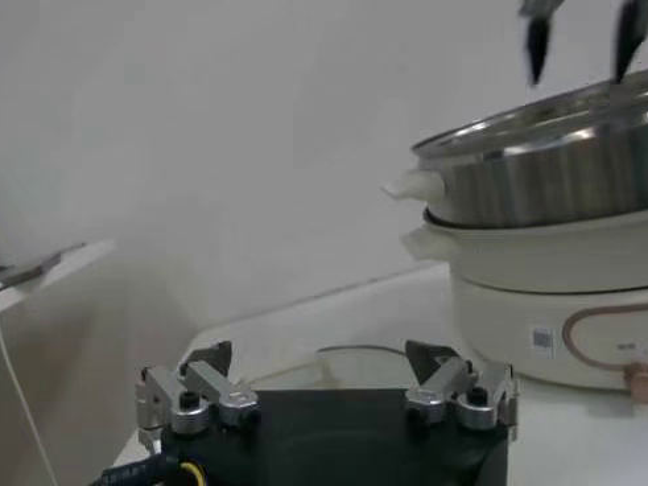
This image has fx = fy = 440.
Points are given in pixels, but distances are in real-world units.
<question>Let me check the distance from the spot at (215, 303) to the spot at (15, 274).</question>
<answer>The 3D distance between the spot at (215, 303) and the spot at (15, 274) comes to 0.382 m.</answer>
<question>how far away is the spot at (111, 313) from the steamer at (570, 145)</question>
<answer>Going straight from the steamer at (570, 145) to the spot at (111, 313) covers 0.779 m.</answer>
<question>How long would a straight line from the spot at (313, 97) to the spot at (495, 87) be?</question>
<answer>The segment joining the spot at (313, 97) and the spot at (495, 87) has a length of 0.285 m.</answer>
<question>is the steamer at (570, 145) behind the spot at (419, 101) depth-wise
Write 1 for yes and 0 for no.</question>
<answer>0</answer>
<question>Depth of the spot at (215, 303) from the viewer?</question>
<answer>From where the picture was taken, the spot at (215, 303) is about 0.789 m away.</answer>
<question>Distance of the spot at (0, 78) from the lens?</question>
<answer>From the viewpoint of this photo, the spot at (0, 78) is 0.708 m away.</answer>
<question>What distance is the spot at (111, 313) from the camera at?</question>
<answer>Measured from the camera, the spot at (111, 313) is 0.796 m away.</answer>
